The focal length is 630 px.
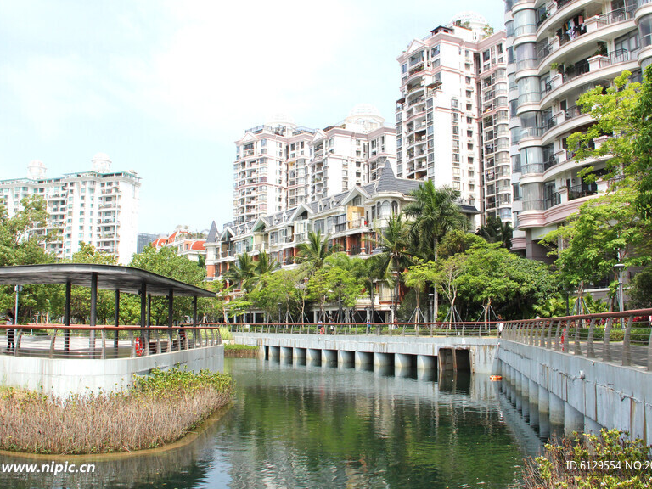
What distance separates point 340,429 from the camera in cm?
2042

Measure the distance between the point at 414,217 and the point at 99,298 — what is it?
30.6 metres

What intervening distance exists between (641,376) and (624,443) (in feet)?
4.64

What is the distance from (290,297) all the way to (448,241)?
22757 millimetres

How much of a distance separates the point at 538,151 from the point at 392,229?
14.8m

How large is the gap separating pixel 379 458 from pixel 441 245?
3518 cm

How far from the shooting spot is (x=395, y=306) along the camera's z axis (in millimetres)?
58662

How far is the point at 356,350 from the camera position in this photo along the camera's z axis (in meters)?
48.0

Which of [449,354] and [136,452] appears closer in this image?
[136,452]

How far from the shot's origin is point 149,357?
751 inches

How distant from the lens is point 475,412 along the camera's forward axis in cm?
2393

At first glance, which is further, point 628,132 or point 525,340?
point 525,340

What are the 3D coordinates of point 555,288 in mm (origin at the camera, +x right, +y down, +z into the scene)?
(16043, 3056, 43178)

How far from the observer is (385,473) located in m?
14.9

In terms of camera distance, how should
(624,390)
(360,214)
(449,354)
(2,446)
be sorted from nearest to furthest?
1. (624,390)
2. (2,446)
3. (449,354)
4. (360,214)

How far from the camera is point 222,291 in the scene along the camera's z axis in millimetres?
78002

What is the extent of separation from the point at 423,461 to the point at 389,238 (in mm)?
39989

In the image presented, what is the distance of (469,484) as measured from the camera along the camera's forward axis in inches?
541

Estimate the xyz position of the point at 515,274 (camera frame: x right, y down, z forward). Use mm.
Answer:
(13353, 2122, 43598)

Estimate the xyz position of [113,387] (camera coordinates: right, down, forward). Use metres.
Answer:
(-5.52, 3.72, 16.54)

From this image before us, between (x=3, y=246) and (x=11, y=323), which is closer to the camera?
(x=11, y=323)

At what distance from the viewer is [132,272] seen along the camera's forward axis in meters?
18.2

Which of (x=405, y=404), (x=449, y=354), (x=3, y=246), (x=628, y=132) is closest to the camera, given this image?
(x=628, y=132)
